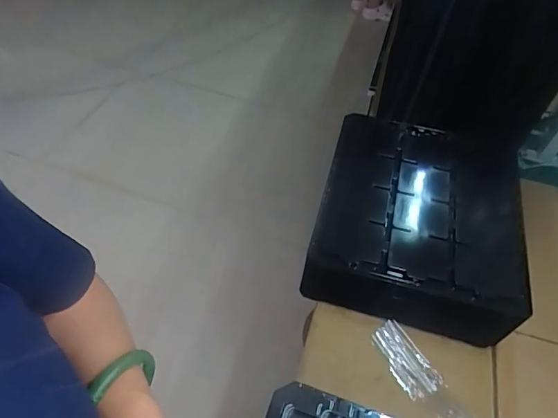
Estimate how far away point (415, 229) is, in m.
0.736
